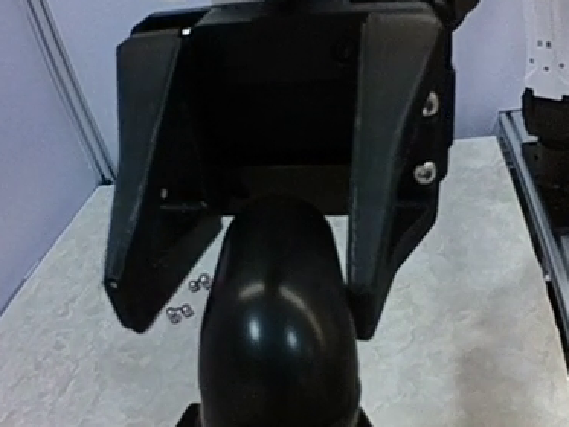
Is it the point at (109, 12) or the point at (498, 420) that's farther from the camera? The point at (109, 12)
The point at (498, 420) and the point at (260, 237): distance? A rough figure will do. 389 mm
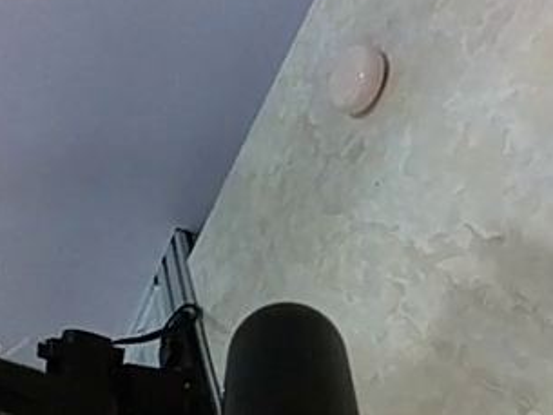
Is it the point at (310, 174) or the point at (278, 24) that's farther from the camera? The point at (278, 24)
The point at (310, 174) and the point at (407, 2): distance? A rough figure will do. 143 mm
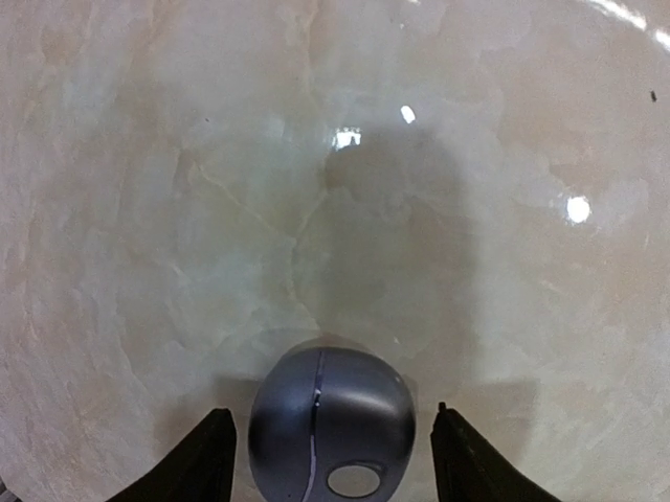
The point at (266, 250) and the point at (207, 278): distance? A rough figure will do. 22 mm
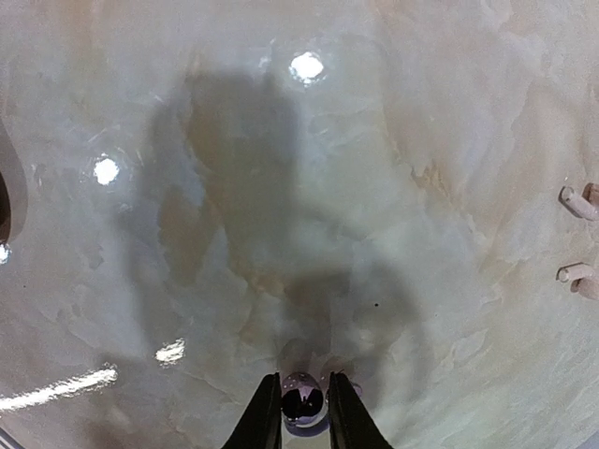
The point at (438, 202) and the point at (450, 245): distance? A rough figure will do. 16 mm
